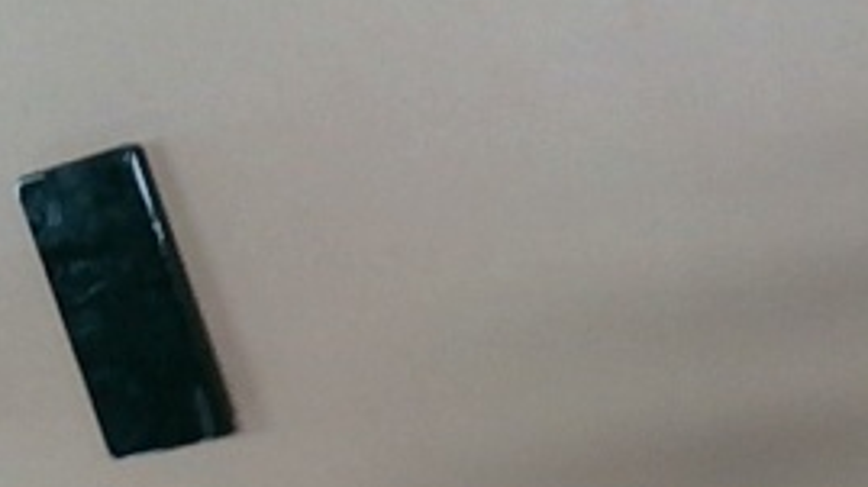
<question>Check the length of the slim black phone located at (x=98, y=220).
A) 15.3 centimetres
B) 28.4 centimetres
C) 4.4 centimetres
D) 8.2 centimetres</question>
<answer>A</answer>
